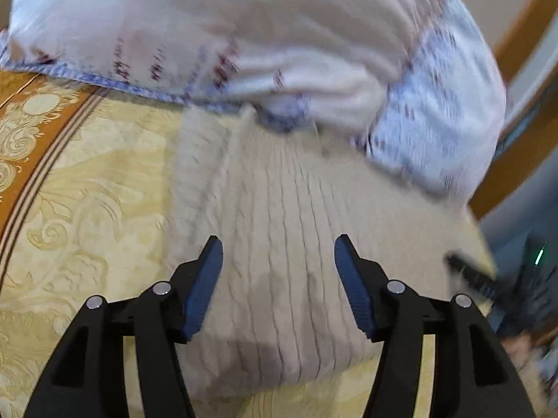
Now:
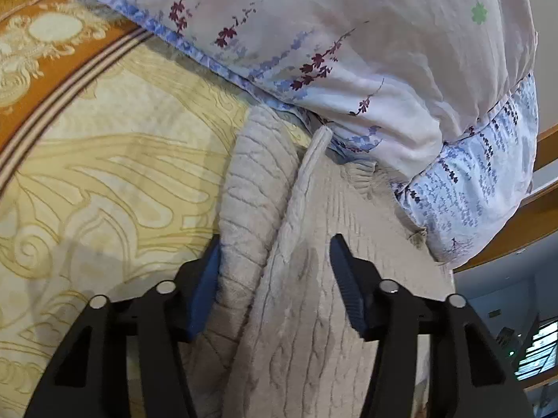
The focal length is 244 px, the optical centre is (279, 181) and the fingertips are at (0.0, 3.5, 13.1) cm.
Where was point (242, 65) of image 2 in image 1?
[177, 87]
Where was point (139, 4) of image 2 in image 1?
[94, 71]
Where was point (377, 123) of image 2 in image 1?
[298, 90]
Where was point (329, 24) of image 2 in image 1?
[218, 32]
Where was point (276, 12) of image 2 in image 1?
[177, 41]
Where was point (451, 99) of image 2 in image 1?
[363, 43]
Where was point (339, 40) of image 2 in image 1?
[231, 39]
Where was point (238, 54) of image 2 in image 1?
[169, 81]
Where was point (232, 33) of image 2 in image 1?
[158, 67]
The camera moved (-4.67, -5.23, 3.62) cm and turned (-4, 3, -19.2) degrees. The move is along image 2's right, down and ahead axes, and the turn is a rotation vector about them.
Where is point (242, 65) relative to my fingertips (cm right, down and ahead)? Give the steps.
Same point in image 1: (177, 87)
Lens distortion: too large to triangulate
Estimated depth ≈ 16.3 cm
Right of the camera ≈ -2.7 cm
Down from the camera ≈ -8.6 cm
Offset = (right, down, depth) - fingertips = (-2.7, -8.6, 16.3) - (0.0, 3.5, 13.1) = (-2.7, -12.1, 3.2) cm
Is that point where the fingertips would close? no
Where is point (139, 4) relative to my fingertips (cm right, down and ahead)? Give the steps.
Same point in image 1: (94, 71)
Lens distortion: too large to triangulate
Estimated depth ≈ 11.6 cm
Right of the camera ≈ -9.9 cm
Down from the camera ≈ -12.5 cm
Offset = (right, down, depth) - fingertips = (-9.9, -12.5, 11.6) - (0.0, 3.5, 13.1) = (-9.9, -16.0, -1.5) cm
Is that point where the fingertips would close? no
